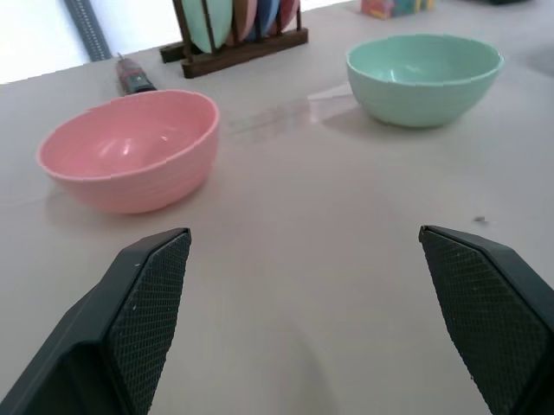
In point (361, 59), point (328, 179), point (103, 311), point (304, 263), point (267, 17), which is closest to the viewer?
point (103, 311)

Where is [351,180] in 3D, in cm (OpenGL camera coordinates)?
(6.0, 2.5, -27.1)

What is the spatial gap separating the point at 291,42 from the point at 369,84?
1.038 ft

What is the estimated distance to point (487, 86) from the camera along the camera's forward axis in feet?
0.900

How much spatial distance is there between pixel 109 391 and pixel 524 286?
0.261ft

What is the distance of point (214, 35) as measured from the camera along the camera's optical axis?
1.645ft

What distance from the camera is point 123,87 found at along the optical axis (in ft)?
1.601

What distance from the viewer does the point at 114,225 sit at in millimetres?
263

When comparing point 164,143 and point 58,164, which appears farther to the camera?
point 164,143

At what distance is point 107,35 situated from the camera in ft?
2.501

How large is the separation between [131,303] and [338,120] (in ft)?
1.051

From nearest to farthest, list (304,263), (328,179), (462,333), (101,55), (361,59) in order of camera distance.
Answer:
1. (462,333)
2. (304,263)
3. (328,179)
4. (361,59)
5. (101,55)

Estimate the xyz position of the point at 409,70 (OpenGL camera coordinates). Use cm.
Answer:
(14.4, 15.3, -36.5)

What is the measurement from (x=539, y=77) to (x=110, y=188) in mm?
440

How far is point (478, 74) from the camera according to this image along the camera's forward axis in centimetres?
30.2

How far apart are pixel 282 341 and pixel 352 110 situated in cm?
26.8

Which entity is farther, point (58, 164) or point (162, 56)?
point (162, 56)

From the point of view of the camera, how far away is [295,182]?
279mm

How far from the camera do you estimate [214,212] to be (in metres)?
0.260

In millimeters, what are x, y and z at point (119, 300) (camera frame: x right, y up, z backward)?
(-29, -16, -62)

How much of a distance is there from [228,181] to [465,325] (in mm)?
233

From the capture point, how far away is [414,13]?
0.626 m

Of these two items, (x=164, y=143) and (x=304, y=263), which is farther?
(x=164, y=143)
